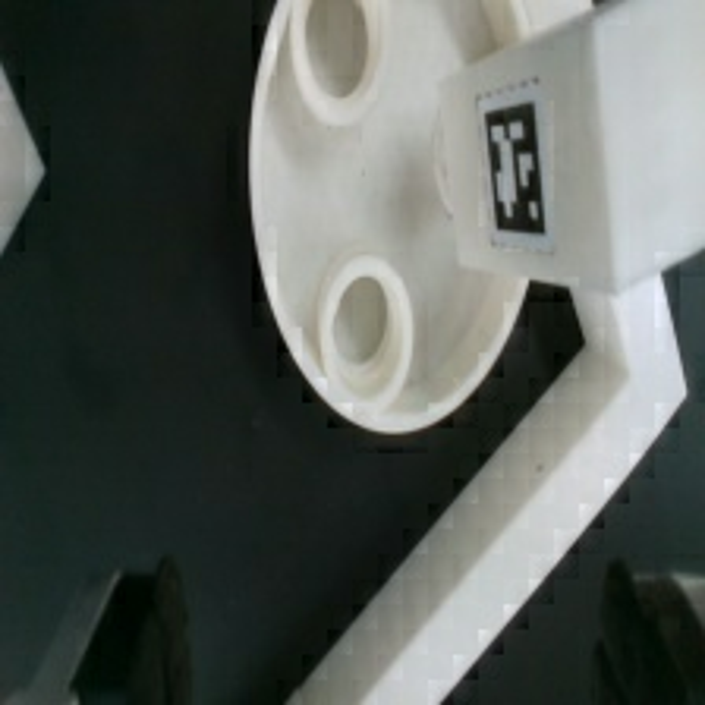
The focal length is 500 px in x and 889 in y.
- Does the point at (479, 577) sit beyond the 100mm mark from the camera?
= yes
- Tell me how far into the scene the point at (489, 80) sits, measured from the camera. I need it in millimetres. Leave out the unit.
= 141
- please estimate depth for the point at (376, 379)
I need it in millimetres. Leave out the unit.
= 182
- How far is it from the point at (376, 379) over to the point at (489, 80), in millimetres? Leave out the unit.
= 71
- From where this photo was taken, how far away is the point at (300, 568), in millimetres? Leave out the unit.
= 211
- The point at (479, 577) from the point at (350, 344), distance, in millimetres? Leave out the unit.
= 70
